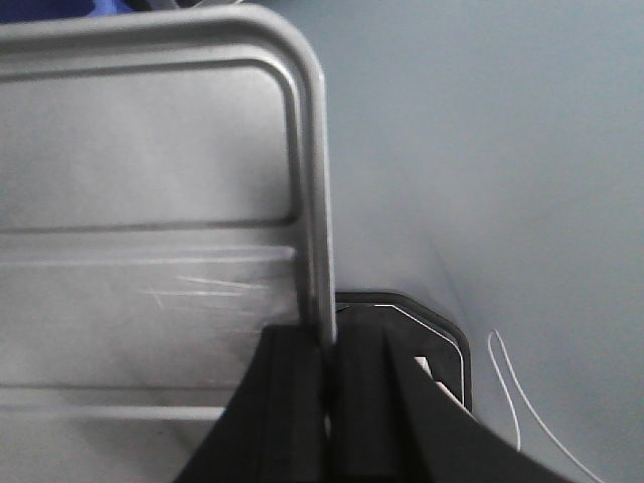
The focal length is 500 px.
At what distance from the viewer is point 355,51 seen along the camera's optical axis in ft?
3.277

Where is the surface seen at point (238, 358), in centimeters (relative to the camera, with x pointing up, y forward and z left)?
(-3.7, 13.8, 2.3)

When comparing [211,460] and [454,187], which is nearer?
[211,460]

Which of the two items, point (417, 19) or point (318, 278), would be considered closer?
point (318, 278)

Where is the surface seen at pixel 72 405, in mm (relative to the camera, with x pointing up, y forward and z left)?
(-54, 153, 75)

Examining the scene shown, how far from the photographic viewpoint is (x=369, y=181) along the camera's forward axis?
108.7 centimetres

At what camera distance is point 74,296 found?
13.9cm

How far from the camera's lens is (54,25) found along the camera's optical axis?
104 millimetres

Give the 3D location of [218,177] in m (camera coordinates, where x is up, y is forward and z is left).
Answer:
(0.012, 0.120, 0.025)

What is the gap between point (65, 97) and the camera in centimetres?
11.5

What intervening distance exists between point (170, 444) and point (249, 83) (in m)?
0.115

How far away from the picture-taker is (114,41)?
0.106 meters

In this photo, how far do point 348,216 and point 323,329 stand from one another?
1414 millimetres

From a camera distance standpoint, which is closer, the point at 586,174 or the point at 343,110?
the point at 586,174

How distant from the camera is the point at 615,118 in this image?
93.0 centimetres

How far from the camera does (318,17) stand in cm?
143.1

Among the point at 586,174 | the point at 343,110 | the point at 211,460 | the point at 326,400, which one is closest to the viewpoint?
the point at 211,460

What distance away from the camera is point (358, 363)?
0.097m

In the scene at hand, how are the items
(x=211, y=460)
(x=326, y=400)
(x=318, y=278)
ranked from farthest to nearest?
(x=318, y=278)
(x=326, y=400)
(x=211, y=460)

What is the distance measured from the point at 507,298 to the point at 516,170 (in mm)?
237

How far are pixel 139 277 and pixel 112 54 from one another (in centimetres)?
5.7

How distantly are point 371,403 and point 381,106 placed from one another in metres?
0.898

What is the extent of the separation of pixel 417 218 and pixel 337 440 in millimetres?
920
